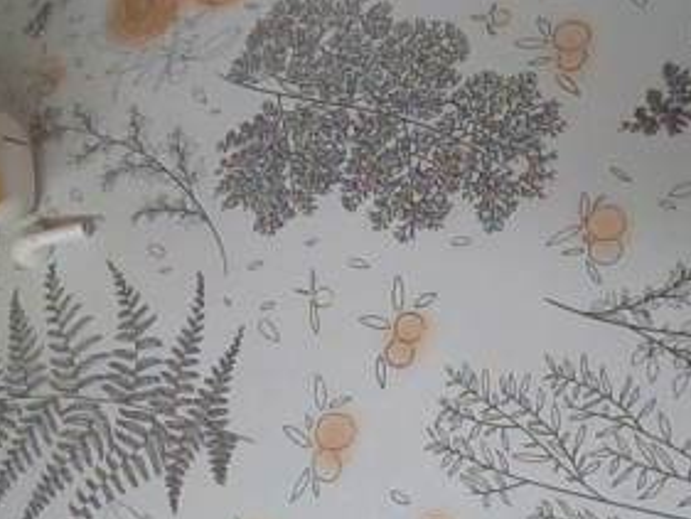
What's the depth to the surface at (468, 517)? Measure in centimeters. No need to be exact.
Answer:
25 cm, roughly.
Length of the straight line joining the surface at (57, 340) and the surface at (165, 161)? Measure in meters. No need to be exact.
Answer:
Looks like 0.08 m.
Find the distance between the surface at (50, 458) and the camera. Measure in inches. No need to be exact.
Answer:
Close to 13 in.
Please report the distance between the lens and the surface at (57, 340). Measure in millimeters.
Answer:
346 mm.
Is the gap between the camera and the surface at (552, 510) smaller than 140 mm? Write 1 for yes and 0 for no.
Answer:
0
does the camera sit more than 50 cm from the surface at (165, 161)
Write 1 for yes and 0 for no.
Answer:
0
